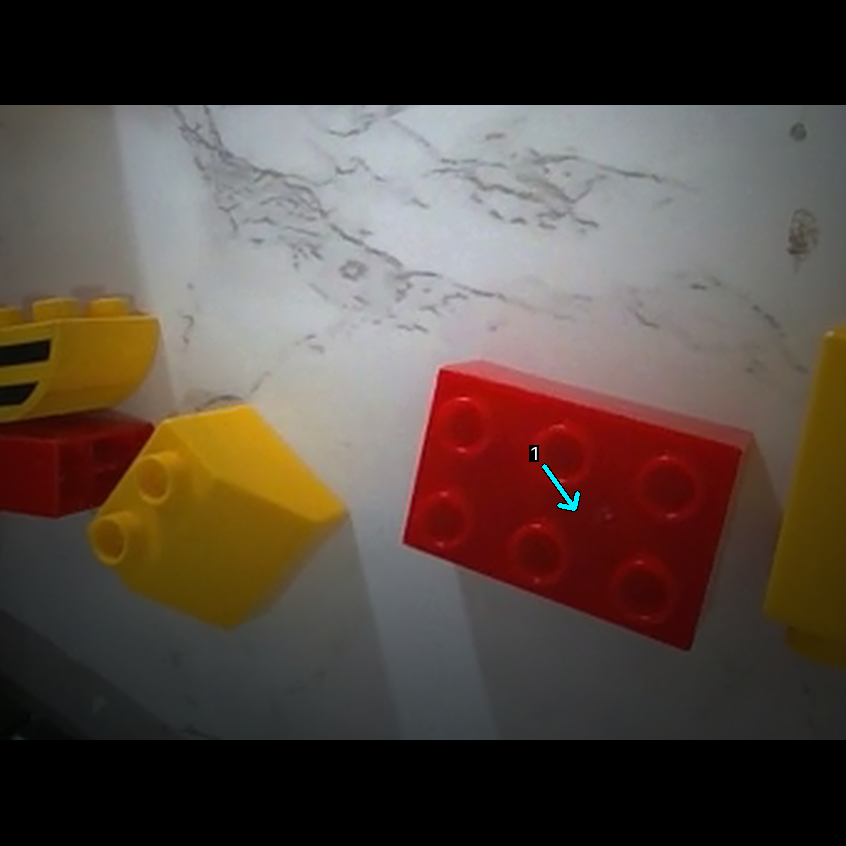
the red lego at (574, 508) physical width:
3cm
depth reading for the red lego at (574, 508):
15cm
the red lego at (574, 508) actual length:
5cm
